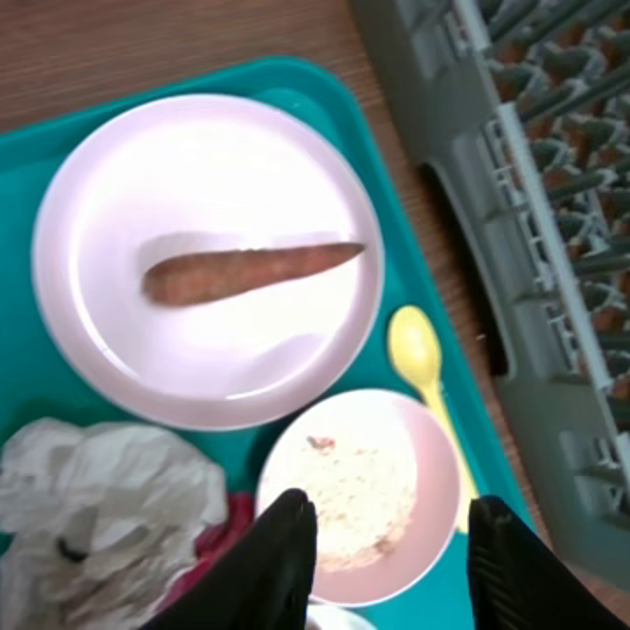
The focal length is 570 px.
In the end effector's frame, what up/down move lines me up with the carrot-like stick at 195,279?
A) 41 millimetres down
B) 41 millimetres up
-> A
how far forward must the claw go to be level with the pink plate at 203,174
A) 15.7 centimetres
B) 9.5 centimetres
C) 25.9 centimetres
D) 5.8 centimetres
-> C
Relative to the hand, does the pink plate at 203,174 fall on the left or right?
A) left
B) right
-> A
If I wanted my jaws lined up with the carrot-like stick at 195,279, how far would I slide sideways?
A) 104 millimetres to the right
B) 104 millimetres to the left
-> B
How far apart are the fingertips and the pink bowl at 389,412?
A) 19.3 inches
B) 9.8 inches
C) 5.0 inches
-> B
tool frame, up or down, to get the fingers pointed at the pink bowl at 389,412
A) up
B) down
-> B
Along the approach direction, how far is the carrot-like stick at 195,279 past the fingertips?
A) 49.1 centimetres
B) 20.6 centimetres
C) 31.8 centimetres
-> B
